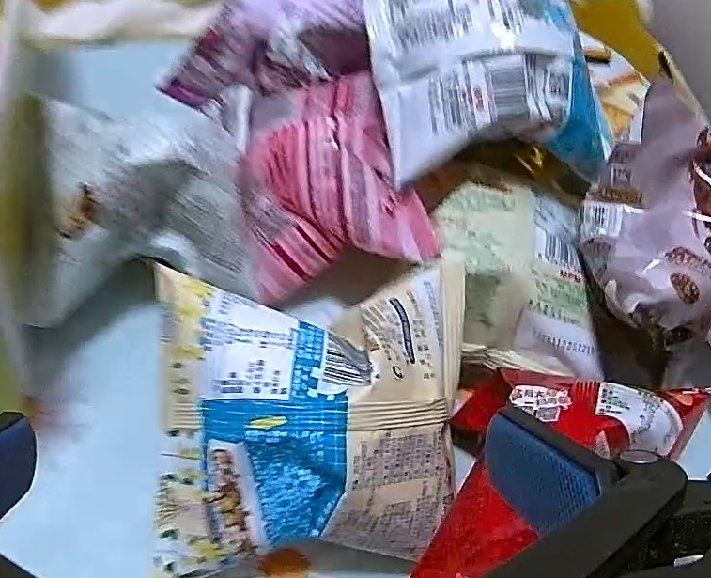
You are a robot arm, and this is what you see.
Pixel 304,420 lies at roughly 21.2 cm from the camera.
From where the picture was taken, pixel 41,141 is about 28.2 cm away.
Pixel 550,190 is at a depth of 31.1 cm.
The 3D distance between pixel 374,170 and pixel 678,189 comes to 13.4 cm.
